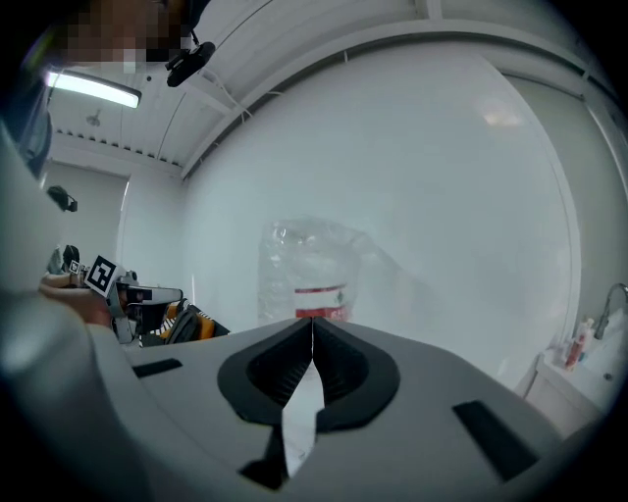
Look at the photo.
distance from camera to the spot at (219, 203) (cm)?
121.2 centimetres.

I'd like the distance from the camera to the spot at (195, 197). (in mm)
1643 millimetres.

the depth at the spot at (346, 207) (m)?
0.613 metres.

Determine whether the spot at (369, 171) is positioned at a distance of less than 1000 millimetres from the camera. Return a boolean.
True

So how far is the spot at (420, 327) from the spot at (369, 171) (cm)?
64.5 centimetres.

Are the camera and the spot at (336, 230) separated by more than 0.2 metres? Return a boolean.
True

